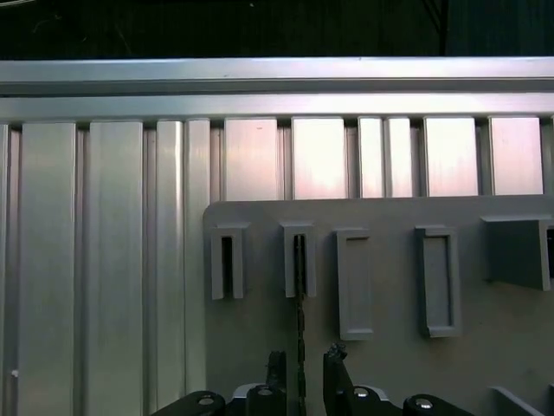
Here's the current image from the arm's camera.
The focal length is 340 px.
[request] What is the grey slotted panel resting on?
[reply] It is resting on the ridged metal surface.
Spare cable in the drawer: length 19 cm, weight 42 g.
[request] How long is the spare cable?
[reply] 19 cm
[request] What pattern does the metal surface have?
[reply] It has straight parallel ridges and grooves.
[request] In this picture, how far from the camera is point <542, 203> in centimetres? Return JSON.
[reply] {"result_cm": 19.9}
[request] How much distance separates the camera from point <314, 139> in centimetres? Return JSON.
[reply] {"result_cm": 20.1}
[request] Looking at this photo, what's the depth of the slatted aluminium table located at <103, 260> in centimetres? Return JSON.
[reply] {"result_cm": 19.5}
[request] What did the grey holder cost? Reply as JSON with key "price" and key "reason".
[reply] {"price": null, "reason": "The photo can't show what it cost."}
